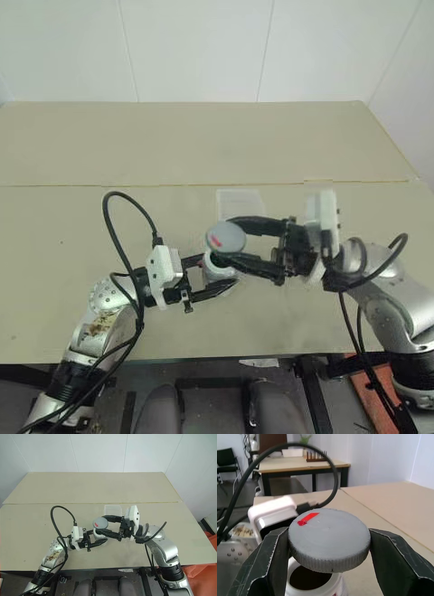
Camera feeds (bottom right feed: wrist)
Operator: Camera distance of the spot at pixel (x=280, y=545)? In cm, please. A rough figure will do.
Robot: 8 centimeters
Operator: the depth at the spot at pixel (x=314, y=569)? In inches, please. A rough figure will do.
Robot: 3 inches
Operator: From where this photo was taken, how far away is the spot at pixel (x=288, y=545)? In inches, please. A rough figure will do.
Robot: 4 inches
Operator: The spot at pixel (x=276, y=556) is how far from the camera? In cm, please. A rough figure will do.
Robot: 7 centimeters
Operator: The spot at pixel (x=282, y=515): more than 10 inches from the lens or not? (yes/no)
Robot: No
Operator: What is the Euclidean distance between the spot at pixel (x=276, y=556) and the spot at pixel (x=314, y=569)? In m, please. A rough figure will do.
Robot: 0.02 meters
